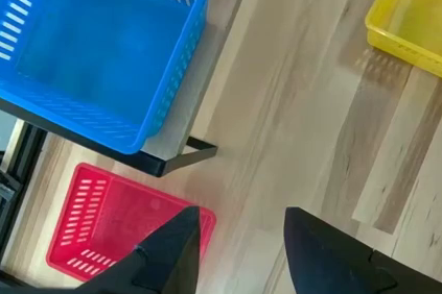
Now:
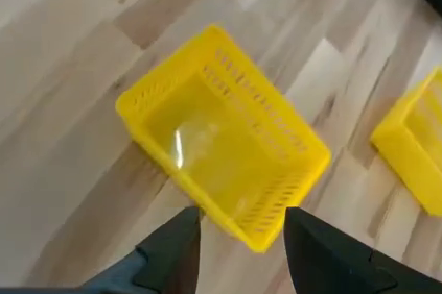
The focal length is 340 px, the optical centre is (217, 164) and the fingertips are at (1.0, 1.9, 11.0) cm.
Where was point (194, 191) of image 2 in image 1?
out of view
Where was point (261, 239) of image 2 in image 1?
out of view
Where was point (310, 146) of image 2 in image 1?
out of view
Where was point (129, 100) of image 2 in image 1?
[377, 12]
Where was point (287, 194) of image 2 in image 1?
out of view
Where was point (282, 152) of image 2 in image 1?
out of view
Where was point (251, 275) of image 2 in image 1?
out of view
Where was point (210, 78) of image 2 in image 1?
out of view
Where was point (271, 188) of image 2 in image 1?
out of view
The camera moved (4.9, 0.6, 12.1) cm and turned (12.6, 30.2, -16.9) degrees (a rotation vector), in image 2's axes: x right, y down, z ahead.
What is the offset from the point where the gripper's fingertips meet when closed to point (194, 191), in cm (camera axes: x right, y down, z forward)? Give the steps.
Same point in image 1: out of view, so can't triangulate
Depth: about 24.9 cm
Right of the camera = (x - centre x) * depth / focal length = (194 - 217) * 24.9 / 340 = -1.7 cm
Down from the camera = (y - centre y) * depth / focal length = (191 - 164) * 24.9 / 340 = 2.0 cm
From the fingertips = (right, down, depth) - fingertips = (-1.7, 2.0, 24.9) - (1.0, 1.9, 11.0) = (-2.7, 0.1, 13.9) cm
Would closing now pinch that exact spot? no
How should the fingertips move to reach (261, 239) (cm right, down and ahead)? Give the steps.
Same point in image 1: out of view, so can't triangulate
Depth: about 25.9 cm
Right of the camera = (x - centre x) * depth / focal length = (261 - 217) * 25.9 / 340 = 3.4 cm
Down from the camera = (y - centre y) * depth / focal length = (239 - 164) * 25.9 / 340 = 5.7 cm
From the fingertips = (right, down, depth) - fingertips = (3.4, 5.7, 25.9) - (1.0, 1.9, 11.0) = (2.4, 3.8, 14.9) cm
Would closing now pinch that exact spot? no
